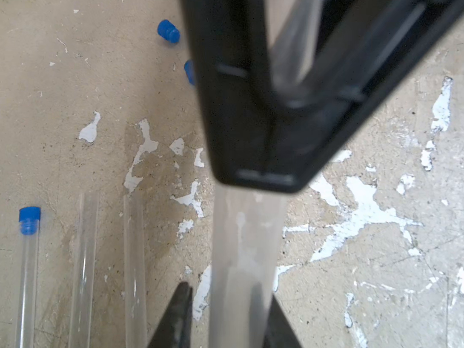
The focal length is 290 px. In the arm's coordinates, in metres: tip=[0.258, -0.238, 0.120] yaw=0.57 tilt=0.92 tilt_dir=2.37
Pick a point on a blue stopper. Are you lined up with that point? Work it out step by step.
Blue stopper: at (29, 219)
Where the gripper would land if it went straight down: (269, 286)
Offset right in the image ~ -0.203 m
Offset up in the image ~ 0.049 m
Image right, in the arm's axes = (cos(yaw), sin(yaw)) = (cos(0.57), sin(0.57)) = (0.842, 0.540)
Image up, in the arm's axes = (-sin(yaw), cos(yaw)) = (-0.540, 0.842)
Move = offset right * image right + offset up * image up = -0.203 * (0.842, 0.540) + 0.049 * (-0.540, 0.842) = (-0.197, -0.068) m
New position = tip + move = (0.258, -0.238) + (-0.197, -0.068) = (0.061, -0.306) m
Length of the move = sqrt((-0.197)**2 + (-0.068)**2) = 0.208 m
Lined up (within 0.02 m)? 0.208 >= 0.02, so no
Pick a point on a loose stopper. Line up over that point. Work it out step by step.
Loose stopper: at (168, 32)
Where the gripper would land if it went straight down: (269, 286)
Offset right in the image ~ -0.080 m
Offset up in the image ~ 0.210 m
Image right, in the arm's axes = (cos(yaw), sin(yaw)) = (cos(0.57), sin(0.57)) = (0.842, 0.540)
Image up, in the arm's axes = (-sin(yaw), cos(yaw)) = (-0.540, 0.842)
Move = offset right * image right + offset up * image up = -0.080 * (0.842, 0.540) + 0.210 * (-0.540, 0.842) = (-0.181, 0.134) m
New position = tip + move = (0.258, -0.238) + (-0.181, 0.134) = (0.077, -0.104) m
Length of the move = sqrt((-0.181)**2 + 0.134**2) = 0.225 m
Already lined up (within 0.02 m)? 0.225 >= 0.02, so no
